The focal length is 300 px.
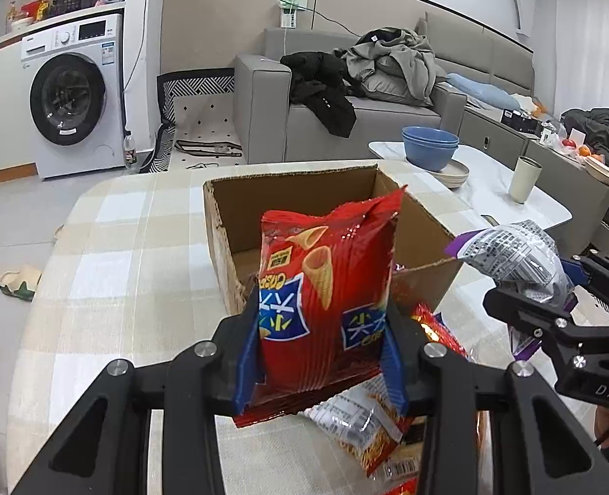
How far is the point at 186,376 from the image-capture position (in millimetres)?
70

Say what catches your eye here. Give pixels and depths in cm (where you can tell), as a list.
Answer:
- red corn-cone snack bag (325, 279): 9.0 cm
- washing machine (74, 97)
- open cardboard box (222, 220)
- beige checked cloth (133, 250): 42.3 cm

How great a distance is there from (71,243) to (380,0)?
296.6cm

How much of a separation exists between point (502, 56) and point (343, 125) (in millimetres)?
2907

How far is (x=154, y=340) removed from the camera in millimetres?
310

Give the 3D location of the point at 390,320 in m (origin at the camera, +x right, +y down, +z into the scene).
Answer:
(0.029, 0.025, 0.098)

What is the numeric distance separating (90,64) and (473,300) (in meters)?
2.19

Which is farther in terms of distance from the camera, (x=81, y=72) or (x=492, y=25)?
(x=492, y=25)

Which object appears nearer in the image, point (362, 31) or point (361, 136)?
point (361, 136)

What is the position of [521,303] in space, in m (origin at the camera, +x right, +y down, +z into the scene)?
(0.120, 0.035, 0.135)

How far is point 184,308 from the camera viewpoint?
1.165 ft

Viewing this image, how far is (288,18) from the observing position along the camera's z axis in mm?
1994

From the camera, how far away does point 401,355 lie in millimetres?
80

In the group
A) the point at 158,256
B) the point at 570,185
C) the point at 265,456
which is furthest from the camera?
the point at 570,185

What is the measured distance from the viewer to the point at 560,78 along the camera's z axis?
7.575 ft

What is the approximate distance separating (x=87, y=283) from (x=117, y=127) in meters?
1.80

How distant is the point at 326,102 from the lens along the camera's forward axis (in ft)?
4.63

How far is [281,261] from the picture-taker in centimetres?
9.5
